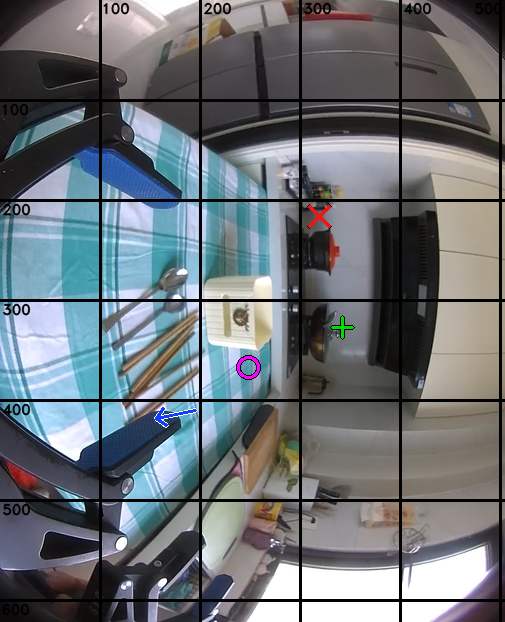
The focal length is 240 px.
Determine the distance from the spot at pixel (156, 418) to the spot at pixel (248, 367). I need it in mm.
725
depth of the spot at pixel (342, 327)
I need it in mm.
1418
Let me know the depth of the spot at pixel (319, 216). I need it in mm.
1341
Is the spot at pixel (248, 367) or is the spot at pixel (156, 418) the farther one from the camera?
spot at pixel (248, 367)
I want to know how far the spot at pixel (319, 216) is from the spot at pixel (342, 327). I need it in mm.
703
